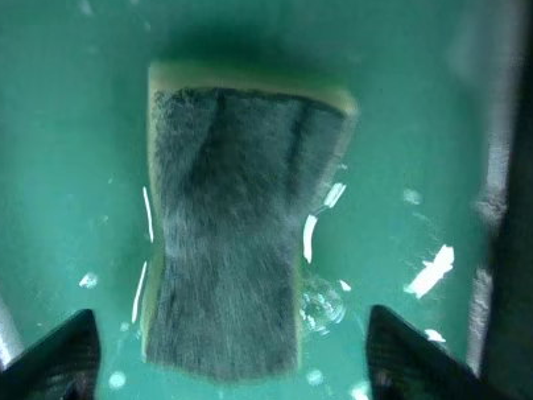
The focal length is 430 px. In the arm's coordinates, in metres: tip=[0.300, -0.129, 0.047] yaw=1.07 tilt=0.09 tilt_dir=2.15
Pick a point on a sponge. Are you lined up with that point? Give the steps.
Sponge: at (235, 205)
Spot straight below the gripper: (228, 258)
Offset right in the image ≈ 0.002 m
Offset up in the image ≈ 0.018 m
Image right, in the arm's axes = (cos(yaw), sin(yaw)) = (cos(1.07), sin(1.07)) = (0.480, 0.877)
Image up, in the arm's axes = (-sin(yaw), cos(yaw)) = (-0.877, 0.480)
Move = offset right · image right + offset up · image up = 0.002 · (0.480, 0.877) + 0.018 · (-0.877, 0.480) = (-0.015, 0.010) m
Target = tip + move = (0.300, -0.129) + (-0.015, 0.010) = (0.285, -0.119) m
Distance to move = √((-0.015)² + 0.010²) = 0.018 m
Lined up (within 0.02 m)? 0.018 < 0.02, so yes
